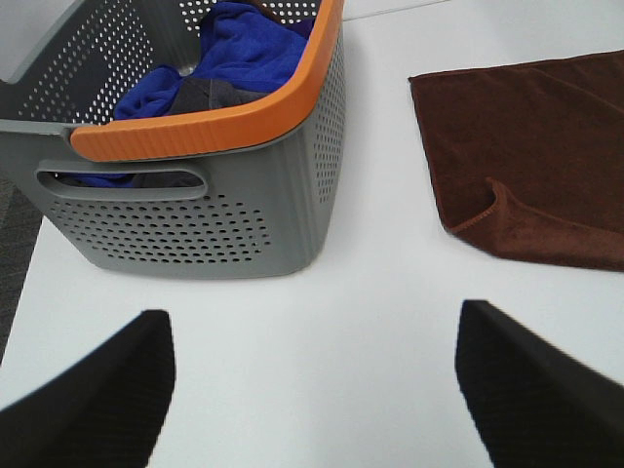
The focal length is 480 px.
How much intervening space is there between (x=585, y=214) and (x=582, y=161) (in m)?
0.069

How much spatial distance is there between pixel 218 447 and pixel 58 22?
402 millimetres

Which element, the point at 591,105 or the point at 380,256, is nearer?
the point at 380,256

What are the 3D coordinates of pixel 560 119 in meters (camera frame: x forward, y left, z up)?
(0.505, -0.260, 0.097)

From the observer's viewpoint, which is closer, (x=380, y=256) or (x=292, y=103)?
(x=292, y=103)

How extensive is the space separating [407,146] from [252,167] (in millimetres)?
250

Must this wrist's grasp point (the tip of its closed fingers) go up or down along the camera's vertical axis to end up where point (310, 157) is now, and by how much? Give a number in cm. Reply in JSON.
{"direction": "up", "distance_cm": 7.2}

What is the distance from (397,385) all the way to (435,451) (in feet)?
0.160

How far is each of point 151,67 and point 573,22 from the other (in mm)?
532

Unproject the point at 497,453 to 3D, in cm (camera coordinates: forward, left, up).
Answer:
(10.1, -3.9, -5.0)

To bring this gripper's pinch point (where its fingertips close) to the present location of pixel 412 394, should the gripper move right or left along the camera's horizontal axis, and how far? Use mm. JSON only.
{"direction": "right", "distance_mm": 74}

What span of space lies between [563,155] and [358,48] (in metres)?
0.298

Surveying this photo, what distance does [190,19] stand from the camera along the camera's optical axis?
0.609 meters

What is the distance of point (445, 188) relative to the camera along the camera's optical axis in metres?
0.463

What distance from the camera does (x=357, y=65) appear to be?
0.618 metres

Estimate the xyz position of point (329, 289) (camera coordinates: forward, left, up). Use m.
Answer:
(0.411, -0.016, -0.065)

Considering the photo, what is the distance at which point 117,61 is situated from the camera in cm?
53.6

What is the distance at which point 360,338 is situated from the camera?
1.243 ft

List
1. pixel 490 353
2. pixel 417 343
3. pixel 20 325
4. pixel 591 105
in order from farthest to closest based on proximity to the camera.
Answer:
pixel 591 105 → pixel 20 325 → pixel 417 343 → pixel 490 353

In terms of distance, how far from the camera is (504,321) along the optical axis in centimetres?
10.4

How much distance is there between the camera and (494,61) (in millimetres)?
584

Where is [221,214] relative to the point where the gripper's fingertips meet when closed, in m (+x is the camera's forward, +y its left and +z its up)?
(0.226, 0.064, 0.031)

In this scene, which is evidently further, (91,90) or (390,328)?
(91,90)

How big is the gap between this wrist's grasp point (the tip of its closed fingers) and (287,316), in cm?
28.5

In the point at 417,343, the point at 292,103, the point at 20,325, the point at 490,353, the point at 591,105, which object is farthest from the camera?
the point at 591,105

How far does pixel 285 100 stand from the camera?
276mm

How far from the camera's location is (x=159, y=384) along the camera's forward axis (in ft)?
0.358
